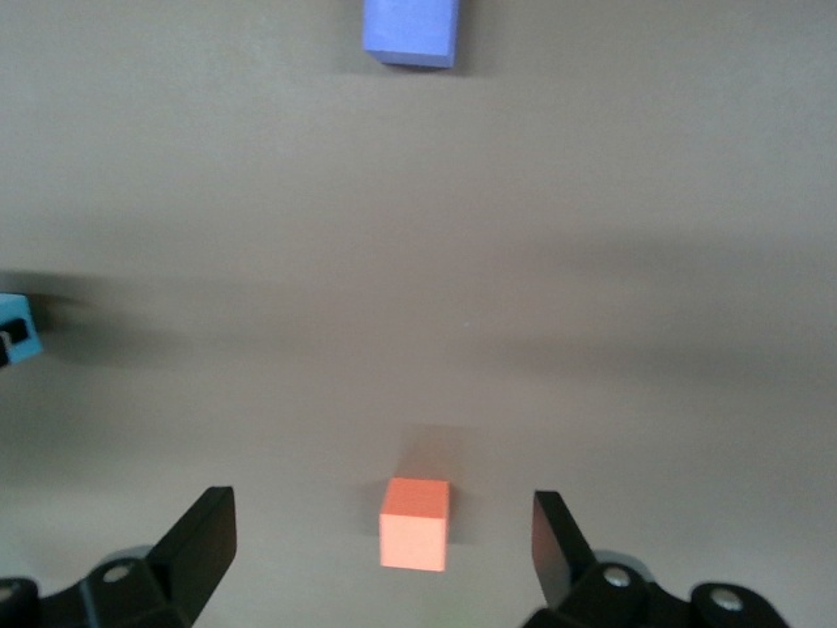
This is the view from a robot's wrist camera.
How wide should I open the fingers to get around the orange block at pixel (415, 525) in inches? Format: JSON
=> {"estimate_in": 2.7}
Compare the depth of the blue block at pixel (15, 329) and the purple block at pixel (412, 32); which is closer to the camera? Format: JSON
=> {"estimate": "purple block"}
